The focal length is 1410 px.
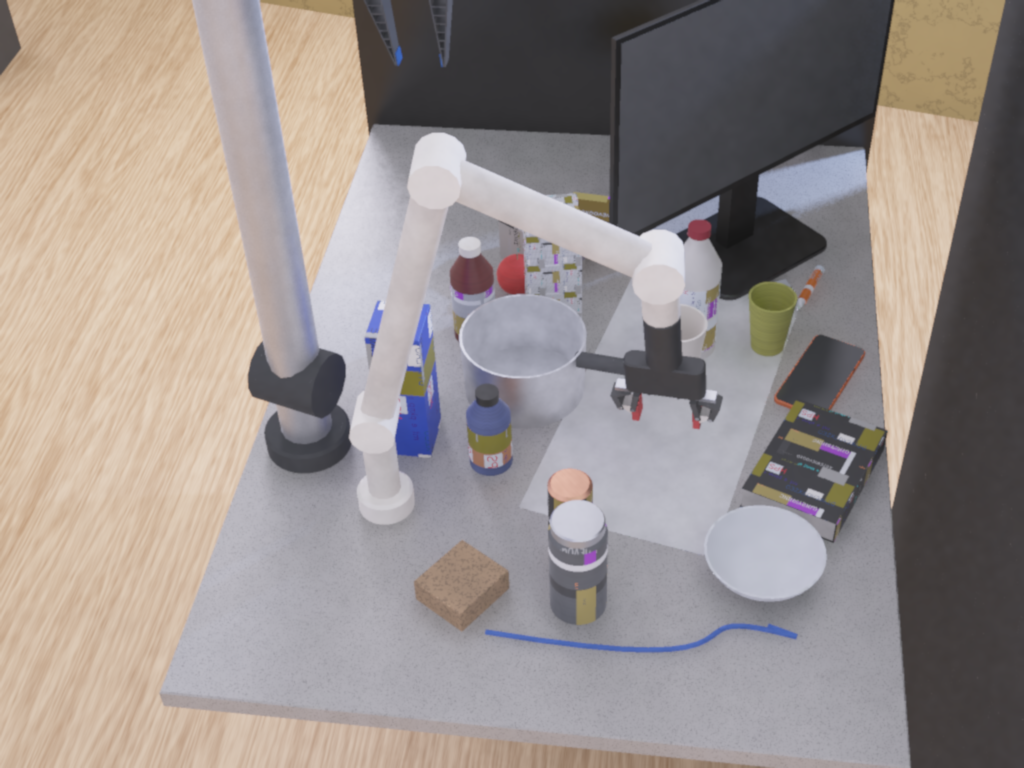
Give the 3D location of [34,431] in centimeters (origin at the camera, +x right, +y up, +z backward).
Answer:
(-110.6, -11.0, -327.4)

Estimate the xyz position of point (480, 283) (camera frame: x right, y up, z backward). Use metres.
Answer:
(-0.043, 0.138, -1.943)

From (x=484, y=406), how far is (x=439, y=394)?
0.194m

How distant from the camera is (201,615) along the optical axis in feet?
5.528

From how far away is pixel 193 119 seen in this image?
13.855 ft

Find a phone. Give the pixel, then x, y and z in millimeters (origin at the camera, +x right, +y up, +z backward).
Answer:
(820, 373), at (424, 14, -1941)

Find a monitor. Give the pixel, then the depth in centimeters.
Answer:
(737, 117), 196.7 centimeters

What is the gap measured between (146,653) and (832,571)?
62.82 inches

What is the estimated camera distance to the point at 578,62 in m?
2.311

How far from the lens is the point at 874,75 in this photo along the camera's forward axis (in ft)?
6.939

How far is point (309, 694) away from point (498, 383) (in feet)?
1.567

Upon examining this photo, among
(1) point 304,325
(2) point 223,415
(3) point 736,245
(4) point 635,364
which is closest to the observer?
(4) point 635,364

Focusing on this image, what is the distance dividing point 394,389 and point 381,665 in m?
0.318

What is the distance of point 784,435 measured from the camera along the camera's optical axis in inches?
71.65

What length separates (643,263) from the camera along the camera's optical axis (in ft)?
4.758

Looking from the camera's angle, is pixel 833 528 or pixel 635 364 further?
pixel 833 528

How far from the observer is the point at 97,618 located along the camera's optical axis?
9.420 ft

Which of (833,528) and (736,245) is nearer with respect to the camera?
(833,528)

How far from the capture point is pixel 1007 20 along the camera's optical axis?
2.132 metres
